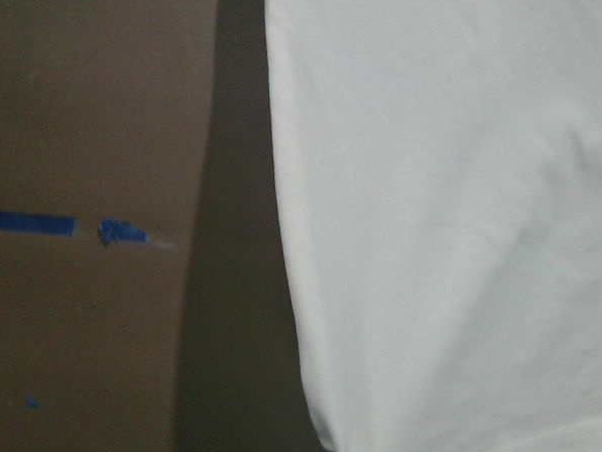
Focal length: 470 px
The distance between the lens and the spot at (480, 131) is 260 mm.
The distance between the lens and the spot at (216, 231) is 254 mm.
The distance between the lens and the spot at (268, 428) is 267 mm.
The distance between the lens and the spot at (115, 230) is 250 mm.
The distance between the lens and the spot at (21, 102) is 241 mm.
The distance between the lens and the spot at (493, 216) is 264 mm.
